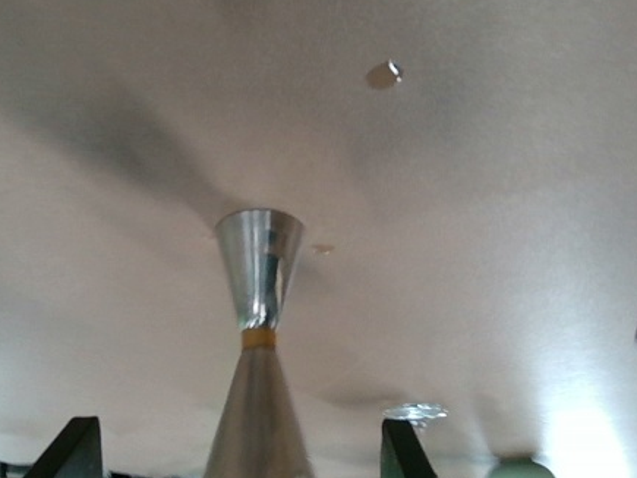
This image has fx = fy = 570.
Q1. Camera-to-point x=172, y=37 range? Report lengths in inches. Reply in plain English.
A1. It's about 6.3 in away.

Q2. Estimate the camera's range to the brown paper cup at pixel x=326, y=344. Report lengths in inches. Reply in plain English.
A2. I can't answer that: there isn't a brown paper cup in the photo.

Q3. From point x=372, y=5, how far is point x=249, y=345? Report lengths in inches. Reply in plain English.
A3. I get 5.3 in.

Q4. Looking at this photo, what's the depth of the jigger at pixel x=261, y=355? Report lengths in inches. Reply in plain English.
A4. Depth: 8.8 in.

